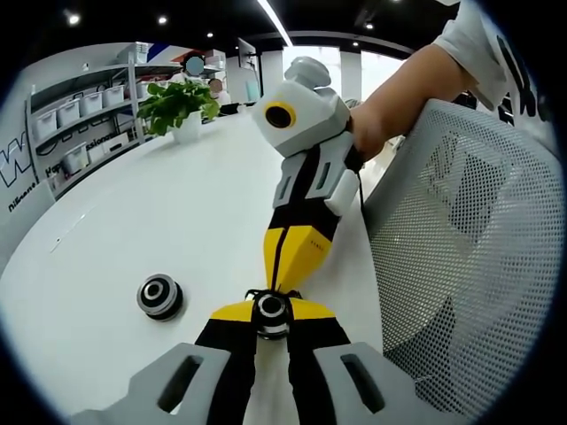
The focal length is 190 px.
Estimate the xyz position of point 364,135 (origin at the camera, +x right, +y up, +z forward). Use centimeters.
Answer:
(9.0, 8.6, 17.2)

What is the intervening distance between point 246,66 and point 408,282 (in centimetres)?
216.6

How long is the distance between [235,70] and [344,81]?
3.058 meters

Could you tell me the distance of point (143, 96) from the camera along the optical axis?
62.92 inches

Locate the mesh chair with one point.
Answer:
[461, 249]

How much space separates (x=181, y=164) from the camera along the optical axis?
44.0cm

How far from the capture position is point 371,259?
0.563 ft

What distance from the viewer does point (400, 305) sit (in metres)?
0.133

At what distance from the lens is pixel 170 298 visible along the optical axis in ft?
0.399

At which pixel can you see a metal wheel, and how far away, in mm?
(272, 315), 116 mm

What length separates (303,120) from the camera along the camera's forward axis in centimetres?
13.8

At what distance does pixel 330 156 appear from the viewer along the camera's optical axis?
13.8cm

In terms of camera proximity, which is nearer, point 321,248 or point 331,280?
point 321,248

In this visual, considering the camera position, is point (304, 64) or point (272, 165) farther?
point (272, 165)

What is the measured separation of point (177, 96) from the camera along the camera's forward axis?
0.535m

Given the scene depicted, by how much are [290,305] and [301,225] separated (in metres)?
0.053

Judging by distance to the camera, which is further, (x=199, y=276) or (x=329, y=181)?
(x=199, y=276)

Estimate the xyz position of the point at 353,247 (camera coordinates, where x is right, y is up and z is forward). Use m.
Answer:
(0.079, -0.034, 0.188)

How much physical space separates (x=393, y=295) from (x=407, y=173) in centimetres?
14.5
